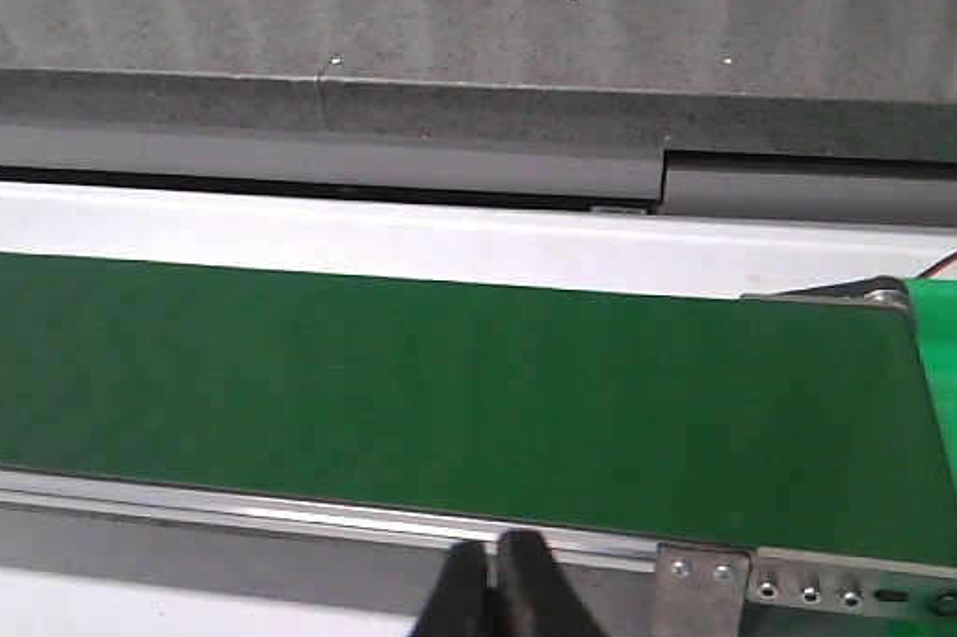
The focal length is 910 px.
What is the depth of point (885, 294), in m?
0.443
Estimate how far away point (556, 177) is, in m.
0.644
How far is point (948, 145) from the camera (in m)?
0.556
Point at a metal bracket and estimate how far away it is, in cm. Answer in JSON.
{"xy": [701, 582], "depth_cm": 34.6}
